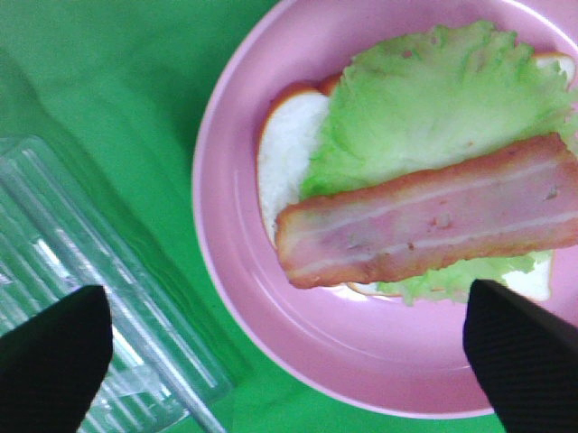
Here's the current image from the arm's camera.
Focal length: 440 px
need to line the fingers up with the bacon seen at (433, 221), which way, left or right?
right
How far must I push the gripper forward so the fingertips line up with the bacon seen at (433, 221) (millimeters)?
68 millimeters
